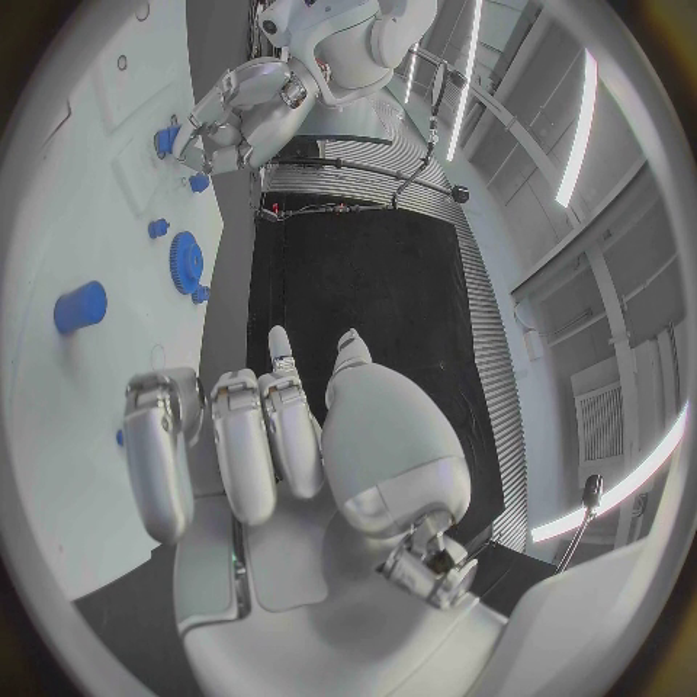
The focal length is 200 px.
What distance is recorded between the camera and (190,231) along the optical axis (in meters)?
0.195

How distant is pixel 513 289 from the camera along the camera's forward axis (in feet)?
4.982

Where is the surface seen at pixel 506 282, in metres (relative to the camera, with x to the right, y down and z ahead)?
(1.638, -0.529, 1.507)

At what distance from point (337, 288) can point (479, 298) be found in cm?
118.5

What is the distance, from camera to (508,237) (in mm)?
1790

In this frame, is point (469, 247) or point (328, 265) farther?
point (469, 247)

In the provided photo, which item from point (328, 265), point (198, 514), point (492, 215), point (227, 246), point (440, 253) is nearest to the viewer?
point (198, 514)

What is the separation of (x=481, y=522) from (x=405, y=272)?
137.9cm

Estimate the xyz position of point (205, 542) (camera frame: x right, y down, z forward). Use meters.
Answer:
(-0.192, 0.218, 0.183)

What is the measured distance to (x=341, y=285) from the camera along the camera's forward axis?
974 millimetres

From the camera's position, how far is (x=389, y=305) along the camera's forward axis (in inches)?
40.74

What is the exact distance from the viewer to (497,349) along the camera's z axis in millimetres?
1271

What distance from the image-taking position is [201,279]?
236mm

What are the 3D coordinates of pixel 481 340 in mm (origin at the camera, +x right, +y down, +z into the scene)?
(1030, -47, 1233)

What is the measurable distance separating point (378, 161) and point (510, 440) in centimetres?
218.5

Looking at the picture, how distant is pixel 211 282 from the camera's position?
28.2cm

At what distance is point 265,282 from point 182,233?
0.734 metres

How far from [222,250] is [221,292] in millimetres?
69

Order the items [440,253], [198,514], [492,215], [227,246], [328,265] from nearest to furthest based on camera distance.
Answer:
1. [198,514]
2. [227,246]
3. [328,265]
4. [440,253]
5. [492,215]

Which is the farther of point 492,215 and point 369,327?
point 492,215

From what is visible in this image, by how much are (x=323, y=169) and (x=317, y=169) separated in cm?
4.0

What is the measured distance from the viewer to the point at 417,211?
130.8cm
